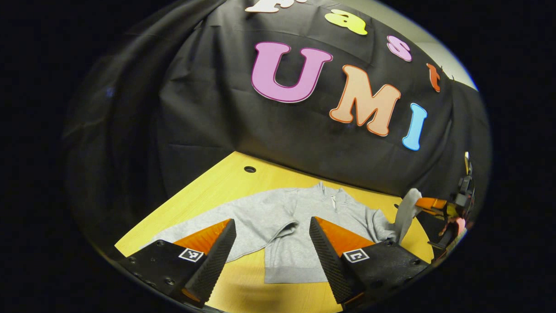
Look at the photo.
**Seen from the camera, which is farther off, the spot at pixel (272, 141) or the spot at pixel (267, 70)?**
The spot at pixel (272, 141)

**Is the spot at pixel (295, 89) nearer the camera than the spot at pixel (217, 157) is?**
Yep

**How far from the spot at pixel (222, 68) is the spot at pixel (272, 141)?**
Roughly 46.8 centimetres

